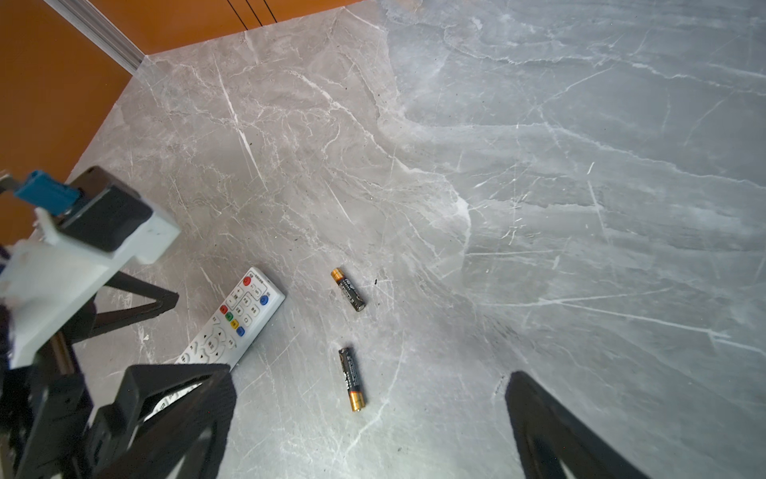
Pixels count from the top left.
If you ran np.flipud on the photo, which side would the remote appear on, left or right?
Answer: left
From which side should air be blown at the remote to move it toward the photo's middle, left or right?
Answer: left
